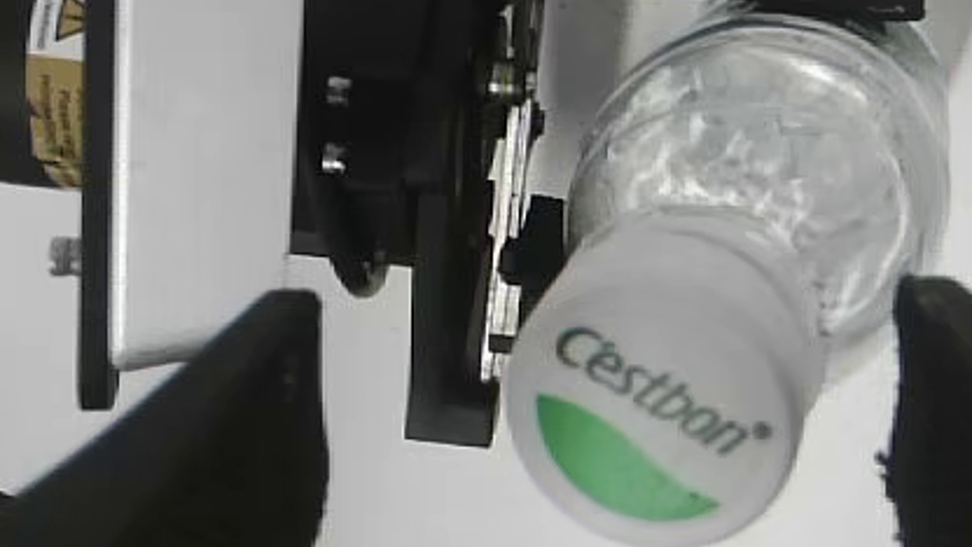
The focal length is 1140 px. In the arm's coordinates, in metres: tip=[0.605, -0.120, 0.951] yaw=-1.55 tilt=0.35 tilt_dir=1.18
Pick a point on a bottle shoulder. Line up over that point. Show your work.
Bottle shoulder: pixel (769, 153)
Where the gripper would land: (609, 374)
Error right in the picture ≈ 0.007 m
Error up in the picture ≈ 0.009 m
Picture right, in the arm's axes = (cos(yaw), sin(yaw)) = (cos(-1.55), sin(-1.55)) = (0.021, -1.000)
Picture up, in the arm's axes = (-sin(yaw), cos(yaw)) = (1.000, 0.021)
Move = error right × picture right + error up × picture up = 0.007 × (0.021, -1.000) + 0.009 × (1.000, 0.021) = (0.009, -0.007) m
New position = tip + move = (0.605, -0.120) + (0.009, -0.007) = (0.614, -0.127) m
Length of the move = √(0.009² + (-0.007)²) = 0.011 m
Already lined up (within 0.02 m)? 0.011 < 0.02, so yes
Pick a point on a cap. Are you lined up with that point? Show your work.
Cap: pixel (669, 407)
Where the gripper would land: (609, 374)
Error right in the picture ≈ 0.007 m
Error up in the picture ≈ -0.001 m
Picture right, in the arm's axes = (cos(yaw), sin(yaw)) = (cos(-1.55), sin(-1.55)) = (0.021, -1.000)
Picture up, in the arm's axes = (-sin(yaw), cos(yaw)) = (1.000, 0.021)
Move = error right × picture right + error up × picture up = 0.007 × (0.021, -1.000) + (-0.001) × (1.000, 0.021) = (-0.001, -0.007) m
New position = tip + move = (0.605, -0.120) + (-0.001, -0.007) = (0.604, -0.127) m
Length of the move = √((-0.001)² + (-0.007)²) = 0.007 m
Lined up (within 0.02 m)? 0.007 < 0.02, so yes
